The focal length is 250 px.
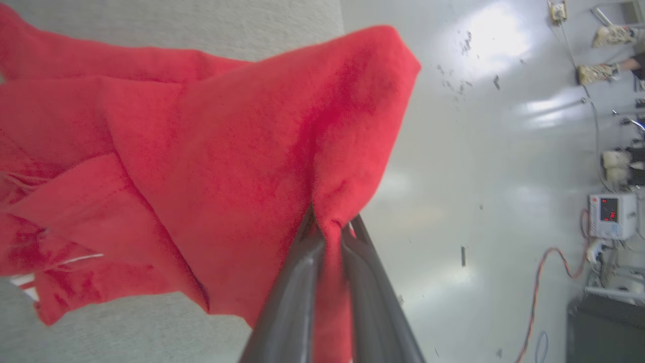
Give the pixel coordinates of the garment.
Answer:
(227,152)

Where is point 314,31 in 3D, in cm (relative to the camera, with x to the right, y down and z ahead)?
(-0.8, -13.0, 21.6)

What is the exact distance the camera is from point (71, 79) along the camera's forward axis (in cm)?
11.7

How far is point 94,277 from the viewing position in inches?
5.33

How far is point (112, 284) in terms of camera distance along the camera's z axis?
14.0 centimetres

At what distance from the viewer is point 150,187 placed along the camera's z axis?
122 mm

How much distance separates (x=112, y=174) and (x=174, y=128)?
3.8cm

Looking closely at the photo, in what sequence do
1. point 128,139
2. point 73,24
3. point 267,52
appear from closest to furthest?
1. point 128,139
2. point 73,24
3. point 267,52

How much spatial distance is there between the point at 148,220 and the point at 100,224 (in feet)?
0.069

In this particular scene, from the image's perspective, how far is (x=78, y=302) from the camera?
13.6 cm

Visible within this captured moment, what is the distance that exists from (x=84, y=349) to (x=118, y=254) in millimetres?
81

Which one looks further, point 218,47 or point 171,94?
point 218,47

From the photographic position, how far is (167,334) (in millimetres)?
168

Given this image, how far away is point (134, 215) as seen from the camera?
12.5 cm

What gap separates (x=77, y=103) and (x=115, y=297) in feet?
0.376

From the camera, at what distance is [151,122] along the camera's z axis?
0.400 feet

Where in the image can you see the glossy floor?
[478, 152]

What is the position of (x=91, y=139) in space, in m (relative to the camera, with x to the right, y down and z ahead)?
(-0.117, -0.020, 0.121)

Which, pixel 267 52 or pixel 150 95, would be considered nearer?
pixel 150 95
